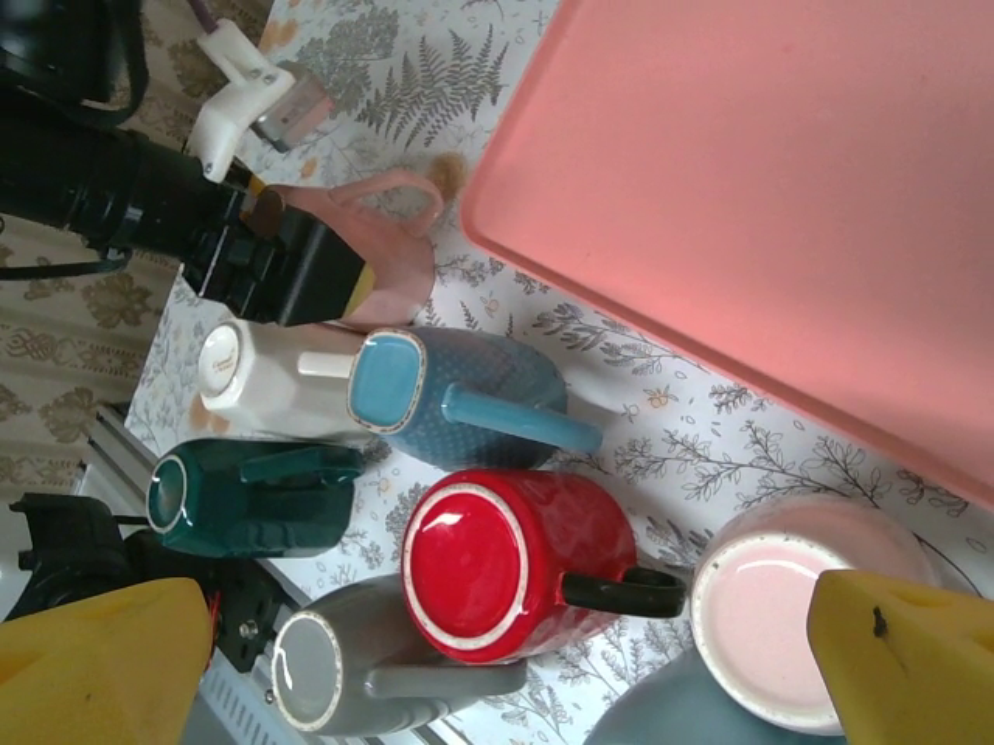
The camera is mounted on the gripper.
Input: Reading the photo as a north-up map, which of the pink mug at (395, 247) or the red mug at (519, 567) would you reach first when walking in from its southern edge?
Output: the red mug
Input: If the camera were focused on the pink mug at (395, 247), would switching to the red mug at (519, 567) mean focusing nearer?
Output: yes
